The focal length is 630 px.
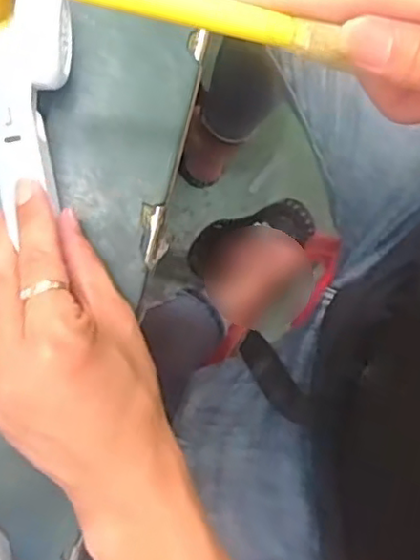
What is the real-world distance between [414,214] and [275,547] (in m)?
0.28

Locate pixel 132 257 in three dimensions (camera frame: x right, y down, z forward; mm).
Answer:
(-44, -14, 355)

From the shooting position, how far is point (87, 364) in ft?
0.90

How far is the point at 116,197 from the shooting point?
0.35 m

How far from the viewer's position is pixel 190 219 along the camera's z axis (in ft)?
3.55

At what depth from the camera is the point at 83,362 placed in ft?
0.90

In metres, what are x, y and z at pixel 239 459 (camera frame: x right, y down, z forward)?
(0.020, 0.129, 0.497)

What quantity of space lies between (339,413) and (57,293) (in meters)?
0.23

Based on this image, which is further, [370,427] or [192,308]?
[192,308]

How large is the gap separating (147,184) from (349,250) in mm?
250

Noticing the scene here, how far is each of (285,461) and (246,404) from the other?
0.05 meters

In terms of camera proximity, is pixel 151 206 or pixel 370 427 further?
pixel 370 427

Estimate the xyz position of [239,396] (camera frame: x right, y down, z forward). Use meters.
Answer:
(0.022, 0.090, 0.527)

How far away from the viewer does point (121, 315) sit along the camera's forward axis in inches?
12.47

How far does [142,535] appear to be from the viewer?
29.5 centimetres

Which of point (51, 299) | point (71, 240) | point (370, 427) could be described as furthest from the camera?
point (370, 427)

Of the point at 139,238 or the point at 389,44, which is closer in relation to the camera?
the point at 389,44

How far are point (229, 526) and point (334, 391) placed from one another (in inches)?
5.37

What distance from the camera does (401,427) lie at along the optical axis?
383 mm

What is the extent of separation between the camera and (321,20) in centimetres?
22.6

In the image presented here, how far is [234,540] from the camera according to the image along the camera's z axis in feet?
1.69

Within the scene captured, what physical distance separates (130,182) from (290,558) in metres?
0.33

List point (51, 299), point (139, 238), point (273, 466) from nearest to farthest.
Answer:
point (51, 299), point (139, 238), point (273, 466)
